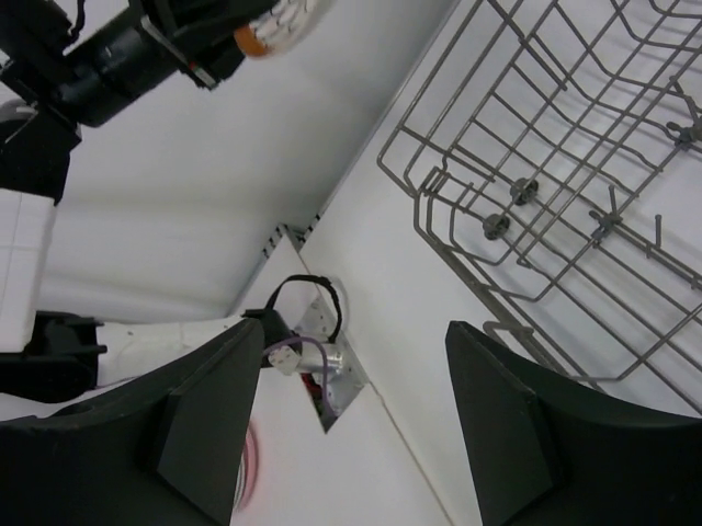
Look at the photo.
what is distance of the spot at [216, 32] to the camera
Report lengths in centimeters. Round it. 32 centimeters
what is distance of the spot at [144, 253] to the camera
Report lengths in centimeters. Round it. 86 centimeters
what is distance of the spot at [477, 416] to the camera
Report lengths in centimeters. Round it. 12 centimeters
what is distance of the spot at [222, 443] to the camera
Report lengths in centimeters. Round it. 11 centimeters
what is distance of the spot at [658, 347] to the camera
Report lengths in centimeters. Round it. 39 centimeters
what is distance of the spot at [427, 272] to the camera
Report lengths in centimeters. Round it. 62 centimeters
